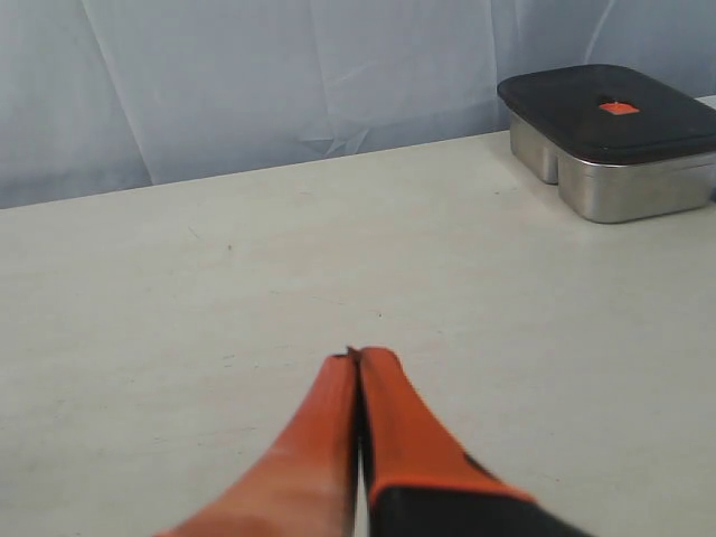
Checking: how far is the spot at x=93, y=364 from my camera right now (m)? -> 0.42 m
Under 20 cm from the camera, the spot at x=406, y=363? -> No
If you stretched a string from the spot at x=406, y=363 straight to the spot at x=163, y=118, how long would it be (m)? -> 0.48 m
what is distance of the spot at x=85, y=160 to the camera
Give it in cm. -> 72 cm
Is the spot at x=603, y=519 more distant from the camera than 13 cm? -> Yes
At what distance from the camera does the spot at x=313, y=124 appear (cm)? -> 72 cm
